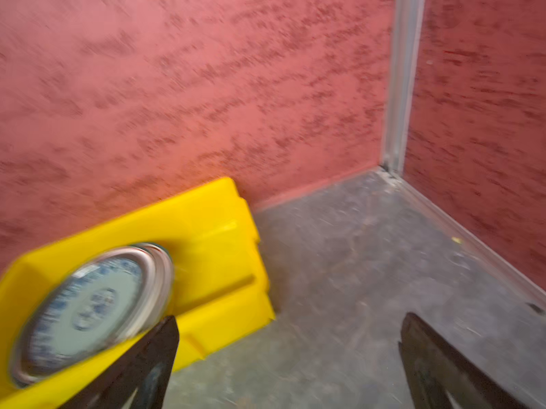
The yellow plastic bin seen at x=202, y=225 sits 45.1 cm from the camera.
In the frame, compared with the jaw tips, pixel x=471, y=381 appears lower.
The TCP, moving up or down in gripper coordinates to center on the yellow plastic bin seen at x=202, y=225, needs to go 15.4 cm down.
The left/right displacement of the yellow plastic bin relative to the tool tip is 16.7 cm left.
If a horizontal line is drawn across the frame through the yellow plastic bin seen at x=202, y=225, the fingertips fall below it.
